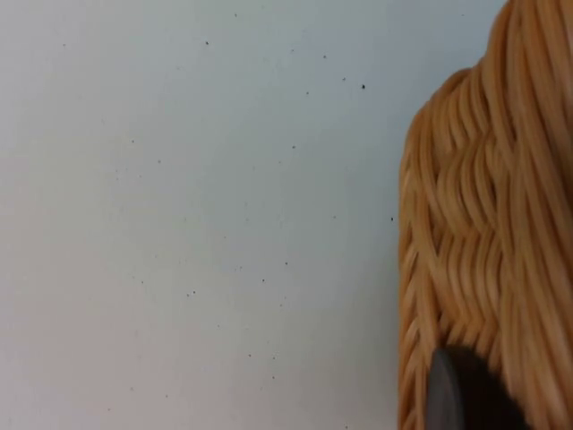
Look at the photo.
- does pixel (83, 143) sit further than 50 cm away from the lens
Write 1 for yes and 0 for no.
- 0
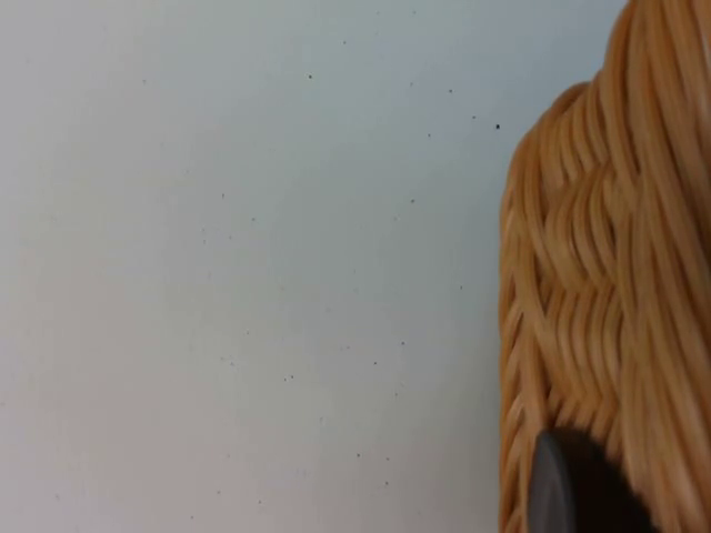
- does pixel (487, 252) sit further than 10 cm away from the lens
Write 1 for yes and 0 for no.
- 1
